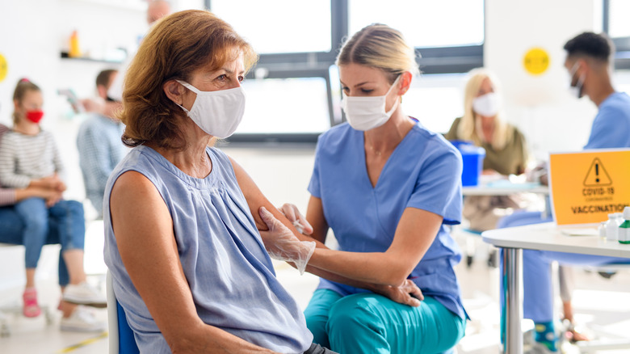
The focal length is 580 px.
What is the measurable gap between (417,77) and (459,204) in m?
0.51

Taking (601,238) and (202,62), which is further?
(601,238)

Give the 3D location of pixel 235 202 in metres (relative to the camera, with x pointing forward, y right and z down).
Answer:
(1.27, -0.17, 0.06)

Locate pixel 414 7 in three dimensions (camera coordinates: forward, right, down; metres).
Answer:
(4.83, 0.82, -1.40)

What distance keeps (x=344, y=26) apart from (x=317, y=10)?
12.6 inches

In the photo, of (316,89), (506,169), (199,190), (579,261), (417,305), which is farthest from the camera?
(316,89)

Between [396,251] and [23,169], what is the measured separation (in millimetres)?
2603

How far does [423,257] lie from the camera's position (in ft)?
5.24

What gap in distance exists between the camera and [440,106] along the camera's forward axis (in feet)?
15.9

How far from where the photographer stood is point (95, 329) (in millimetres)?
3020

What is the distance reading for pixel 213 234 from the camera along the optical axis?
1.15 meters

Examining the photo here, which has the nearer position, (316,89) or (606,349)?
(606,349)

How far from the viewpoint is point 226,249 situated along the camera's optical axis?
1178mm

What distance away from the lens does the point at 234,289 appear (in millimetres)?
1147

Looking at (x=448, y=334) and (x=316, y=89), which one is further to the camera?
(x=316, y=89)

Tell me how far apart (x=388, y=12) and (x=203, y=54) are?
4027 millimetres

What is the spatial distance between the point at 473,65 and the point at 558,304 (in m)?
2.07

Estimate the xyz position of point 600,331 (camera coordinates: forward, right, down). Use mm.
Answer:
(2828, 1381, 748)

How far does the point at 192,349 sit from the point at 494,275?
3259 mm

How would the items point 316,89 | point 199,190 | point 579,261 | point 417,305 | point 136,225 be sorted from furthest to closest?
point 316,89 → point 579,261 → point 417,305 → point 199,190 → point 136,225

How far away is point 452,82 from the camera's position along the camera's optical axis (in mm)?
4758

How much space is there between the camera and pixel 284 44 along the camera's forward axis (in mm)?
5301

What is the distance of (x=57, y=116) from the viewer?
4.20 m
